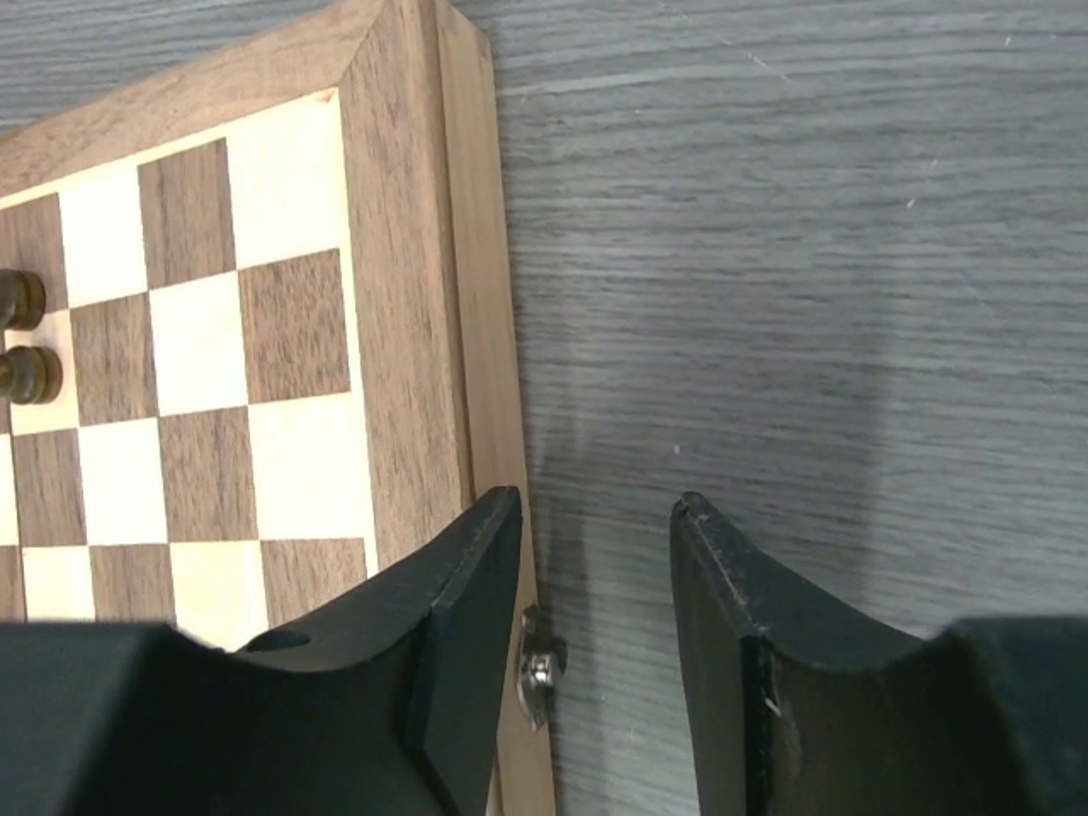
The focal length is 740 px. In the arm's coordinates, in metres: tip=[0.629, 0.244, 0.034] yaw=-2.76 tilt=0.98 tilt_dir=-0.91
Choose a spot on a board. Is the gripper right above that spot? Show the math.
Board: pixel (245, 211)
Where the gripper would land: (600, 504)
Offset right in the image ≈ -0.068 m
Offset up in the image ≈ 0.063 m
Image right, in the arm's axes = (cos(yaw), sin(yaw)) = (cos(-2.76), sin(-2.76)) = (-0.928, -0.372)
Image up, in the arm's axes = (-sin(yaw), cos(yaw)) = (0.372, -0.928)
Move = offset right * image right + offset up * image up = -0.068 * (-0.928, -0.372) + 0.063 * (0.372, -0.928) = (0.087, -0.033) m
Target = tip + move = (0.629, 0.244) + (0.087, -0.033) = (0.716, 0.211) m
Distance to move = sqrt(0.087^2 + (-0.033)^2) = 0.093 m
Lined up (within 0.02 m)? 0.093 >= 0.02, so no
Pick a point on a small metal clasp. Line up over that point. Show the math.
Small metal clasp: pixel (541, 646)
Where the gripper would land: (600, 504)
Offset right in the image ≈ -0.011 m
Offset up in the image ≈ -0.029 m
Image right, in the arm's axes = (cos(yaw), sin(yaw)) = (cos(-2.76), sin(-2.76)) = (-0.928, -0.372)
Image up, in the arm's axes = (-sin(yaw), cos(yaw)) = (0.372, -0.928)
Move = offset right * image right + offset up * image up = -0.011 * (-0.928, -0.372) + (-0.029) * (0.372, -0.928) = (-0.001, 0.031) m
Target = tip + move = (0.629, 0.244) + (-0.001, 0.031) = (0.628, 0.275) m
Distance to move = sqrt((-0.001)^2 + 0.031^2) = 0.031 m
Already lined up (within 0.02 m)? 0.031 >= 0.02, so no
